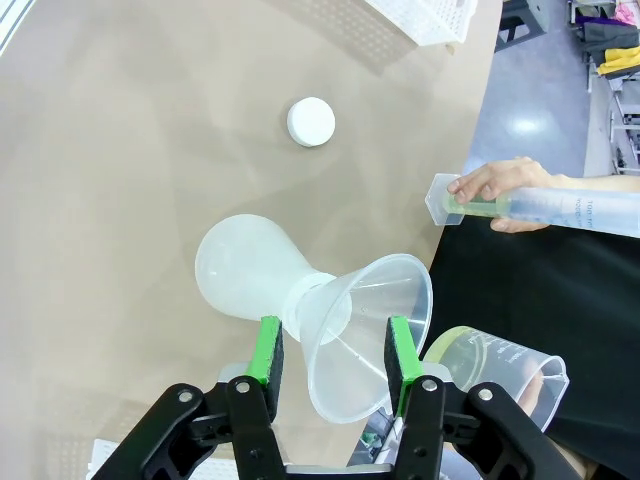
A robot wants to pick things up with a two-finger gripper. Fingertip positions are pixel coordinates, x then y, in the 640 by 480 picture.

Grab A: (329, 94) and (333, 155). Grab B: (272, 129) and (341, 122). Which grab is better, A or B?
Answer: B

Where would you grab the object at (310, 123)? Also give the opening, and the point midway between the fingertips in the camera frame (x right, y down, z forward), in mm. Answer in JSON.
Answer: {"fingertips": [[297, 92], [319, 153]], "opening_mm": 73, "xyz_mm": [-14, -136, 384]}

